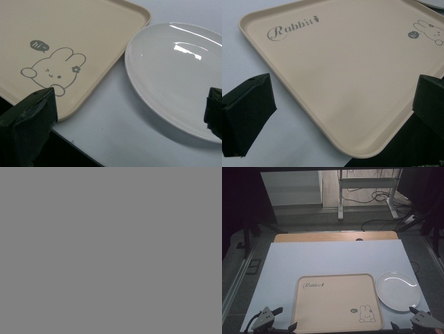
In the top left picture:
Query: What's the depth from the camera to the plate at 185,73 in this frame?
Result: approximately 216 mm
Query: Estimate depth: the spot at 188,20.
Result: approximately 300 mm
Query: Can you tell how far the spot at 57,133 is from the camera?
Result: approximately 156 mm
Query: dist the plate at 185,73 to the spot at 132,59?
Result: approximately 80 mm
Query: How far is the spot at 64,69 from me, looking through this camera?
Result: approximately 205 mm
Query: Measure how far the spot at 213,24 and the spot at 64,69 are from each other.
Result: approximately 304 mm
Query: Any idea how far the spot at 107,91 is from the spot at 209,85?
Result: approximately 145 mm
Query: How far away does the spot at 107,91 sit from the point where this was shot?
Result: approximately 189 mm
